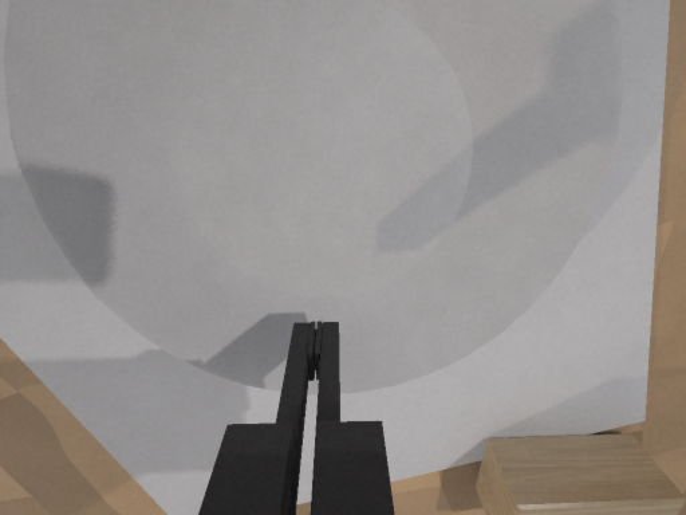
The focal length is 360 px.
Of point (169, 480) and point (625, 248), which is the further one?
point (169, 480)

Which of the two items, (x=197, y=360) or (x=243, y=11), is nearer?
(x=243, y=11)

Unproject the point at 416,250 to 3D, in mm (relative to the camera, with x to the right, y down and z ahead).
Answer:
(32, -3, 159)

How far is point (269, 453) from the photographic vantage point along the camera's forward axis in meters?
0.086

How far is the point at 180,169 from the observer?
14.0 centimetres

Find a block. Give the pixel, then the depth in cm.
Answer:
(574,478), 19.7 cm

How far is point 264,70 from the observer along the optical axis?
12.7 centimetres

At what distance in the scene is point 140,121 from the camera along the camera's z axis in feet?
0.422

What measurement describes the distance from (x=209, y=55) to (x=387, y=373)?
0.481 ft

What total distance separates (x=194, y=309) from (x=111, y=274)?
0.034 meters

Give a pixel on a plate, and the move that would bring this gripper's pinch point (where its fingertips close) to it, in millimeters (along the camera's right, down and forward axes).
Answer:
(315,166), offset (0, -66, -5)

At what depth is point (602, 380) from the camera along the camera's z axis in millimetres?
203

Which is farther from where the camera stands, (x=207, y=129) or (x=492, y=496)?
(x=492, y=496)

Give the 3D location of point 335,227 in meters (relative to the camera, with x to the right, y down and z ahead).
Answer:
(-0.003, -0.013, 0.153)

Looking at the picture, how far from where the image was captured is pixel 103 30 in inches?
4.40

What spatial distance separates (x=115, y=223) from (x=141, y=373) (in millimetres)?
91

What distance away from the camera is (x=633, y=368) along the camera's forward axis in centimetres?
20.0

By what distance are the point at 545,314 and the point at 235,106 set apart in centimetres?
17.1

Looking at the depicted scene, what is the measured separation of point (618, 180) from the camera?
0.501 ft
